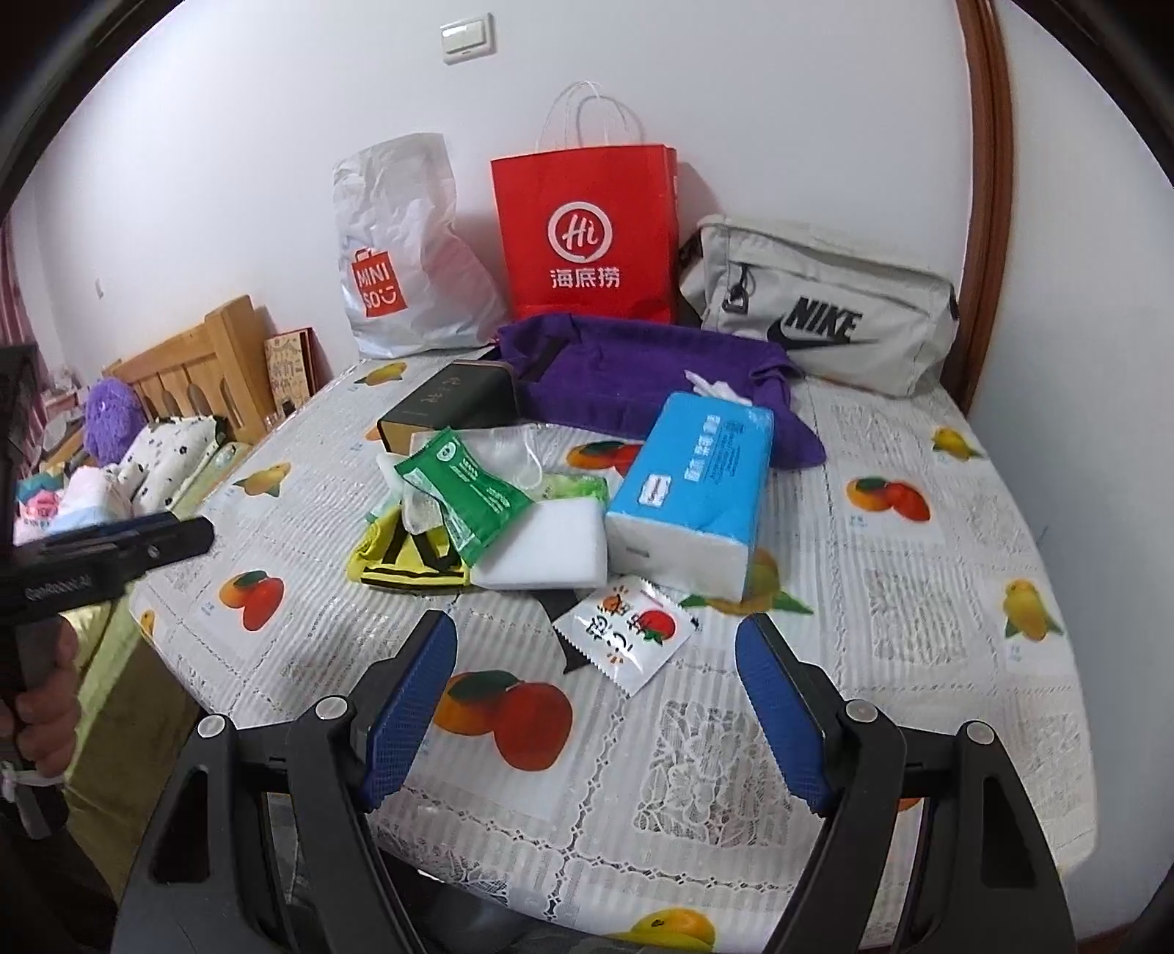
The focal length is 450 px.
Which of the smooth red paper carrier bag @ x=588, y=220 or the matt white foam block @ x=556, y=548 would a compact lightbox less easily hold for photographing? The smooth red paper carrier bag.
Answer false or true: the smooth red paper carrier bag @ x=588, y=220 would be the shorter one if set beside the matt white foam block @ x=556, y=548. False.
